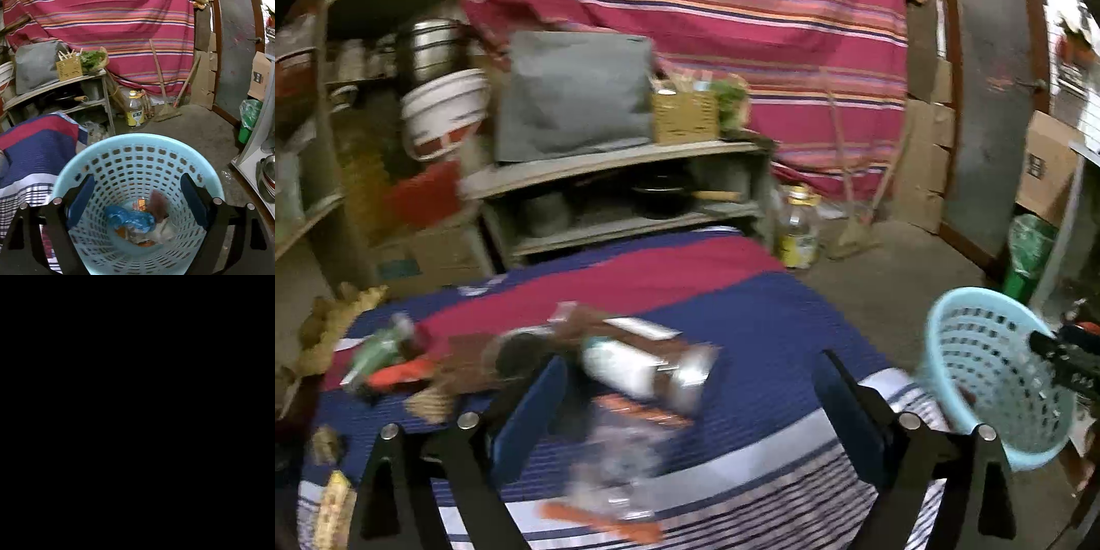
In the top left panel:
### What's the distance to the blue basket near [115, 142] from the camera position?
245 millimetres

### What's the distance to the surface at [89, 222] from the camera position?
216 millimetres

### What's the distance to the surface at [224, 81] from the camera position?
1060 millimetres

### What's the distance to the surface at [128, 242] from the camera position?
261 millimetres

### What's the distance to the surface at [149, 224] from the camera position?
271 millimetres

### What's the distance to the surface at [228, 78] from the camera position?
1003 millimetres

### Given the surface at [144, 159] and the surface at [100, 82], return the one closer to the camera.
The surface at [144, 159]

